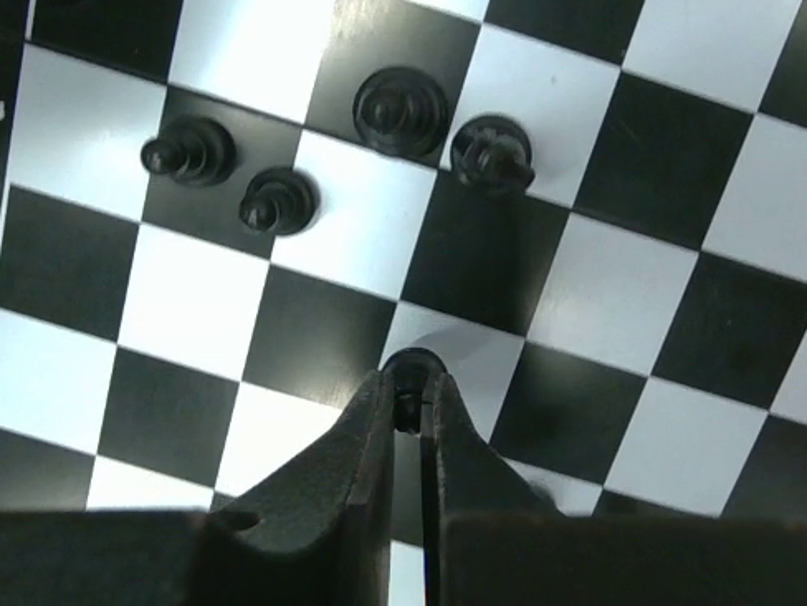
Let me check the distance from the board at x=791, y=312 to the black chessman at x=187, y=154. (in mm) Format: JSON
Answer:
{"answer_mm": 139}
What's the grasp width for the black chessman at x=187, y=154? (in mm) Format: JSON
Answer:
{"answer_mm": 15}
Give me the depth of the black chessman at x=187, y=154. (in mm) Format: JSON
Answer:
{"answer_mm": 144}
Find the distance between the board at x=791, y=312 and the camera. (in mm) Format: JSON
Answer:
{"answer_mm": 166}
